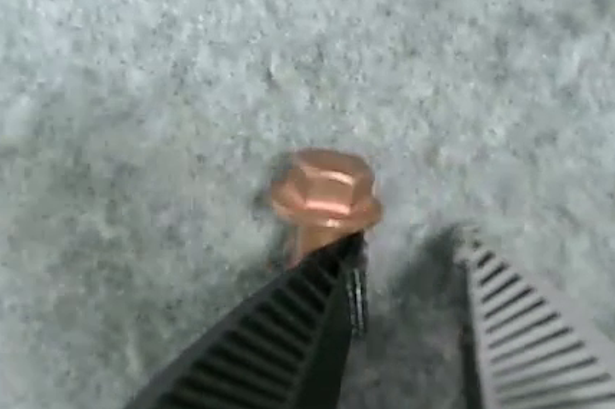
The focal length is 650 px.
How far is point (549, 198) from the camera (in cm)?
10.5
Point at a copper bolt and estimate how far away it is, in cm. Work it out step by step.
Location: (326, 193)
Opposite edges: (277, 214), (373, 180)
Span in the image = √((373 − 277)² + (214 − 180)²) = 102 px
True span ≈ 1.8 cm
Depth = focal length × true span / span in the image = 650 × 1.8 / 102 = 11.5 cm
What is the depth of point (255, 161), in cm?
11.5
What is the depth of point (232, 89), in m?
0.114
